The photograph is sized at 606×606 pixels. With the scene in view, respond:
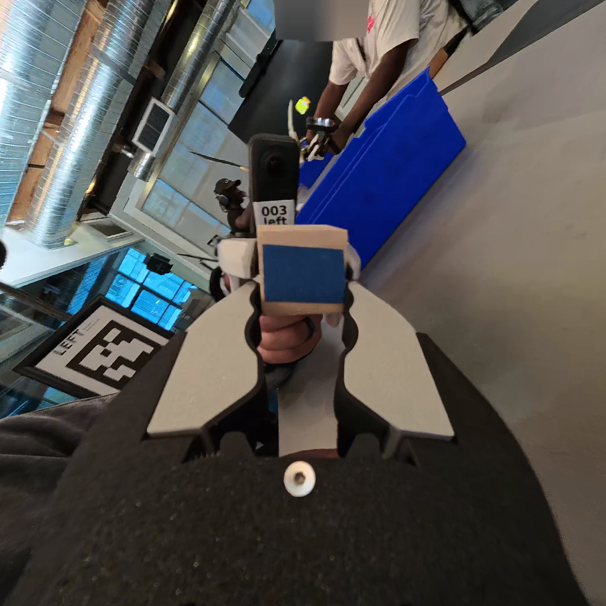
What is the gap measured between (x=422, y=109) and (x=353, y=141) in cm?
20.1

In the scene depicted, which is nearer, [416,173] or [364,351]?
[364,351]

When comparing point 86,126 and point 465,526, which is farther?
point 86,126

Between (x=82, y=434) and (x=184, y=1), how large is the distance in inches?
213.82

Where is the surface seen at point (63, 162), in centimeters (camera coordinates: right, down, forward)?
(-253.9, -149.5, 269.7)

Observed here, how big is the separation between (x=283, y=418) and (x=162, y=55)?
530.2cm

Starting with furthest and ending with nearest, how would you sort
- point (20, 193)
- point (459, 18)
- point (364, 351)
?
1. point (20, 193)
2. point (459, 18)
3. point (364, 351)

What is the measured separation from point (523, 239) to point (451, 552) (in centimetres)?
21.9

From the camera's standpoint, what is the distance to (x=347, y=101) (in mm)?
3688

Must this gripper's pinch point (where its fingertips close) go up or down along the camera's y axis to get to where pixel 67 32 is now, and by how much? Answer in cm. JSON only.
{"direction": "up", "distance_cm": 207.8}

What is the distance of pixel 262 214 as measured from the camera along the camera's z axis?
0.800 ft

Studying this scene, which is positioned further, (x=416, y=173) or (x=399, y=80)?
(x=399, y=80)

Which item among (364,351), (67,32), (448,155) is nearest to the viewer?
(364,351)

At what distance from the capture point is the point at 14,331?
121.64 inches

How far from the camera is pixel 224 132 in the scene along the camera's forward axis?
4.487 metres

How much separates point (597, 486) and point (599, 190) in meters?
0.173

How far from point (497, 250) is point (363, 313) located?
0.169 m

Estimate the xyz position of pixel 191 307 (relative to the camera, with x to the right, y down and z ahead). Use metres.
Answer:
(-1.924, 0.074, 4.398)

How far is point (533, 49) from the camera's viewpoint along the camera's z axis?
328 mm

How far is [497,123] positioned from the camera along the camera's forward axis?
0.300 metres

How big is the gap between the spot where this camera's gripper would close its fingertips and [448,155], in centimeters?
32.2

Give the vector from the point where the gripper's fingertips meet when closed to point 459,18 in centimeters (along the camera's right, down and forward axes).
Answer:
(56.0, -100.7, 76.6)

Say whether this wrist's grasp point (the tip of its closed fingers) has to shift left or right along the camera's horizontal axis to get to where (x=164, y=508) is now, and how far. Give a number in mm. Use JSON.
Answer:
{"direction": "left", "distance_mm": 24}

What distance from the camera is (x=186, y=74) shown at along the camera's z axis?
3.570 metres

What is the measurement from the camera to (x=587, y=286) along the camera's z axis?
13.9cm

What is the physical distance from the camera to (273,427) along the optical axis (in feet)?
1.609

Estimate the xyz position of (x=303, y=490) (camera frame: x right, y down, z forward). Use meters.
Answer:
(0.000, 0.036, 0.049)
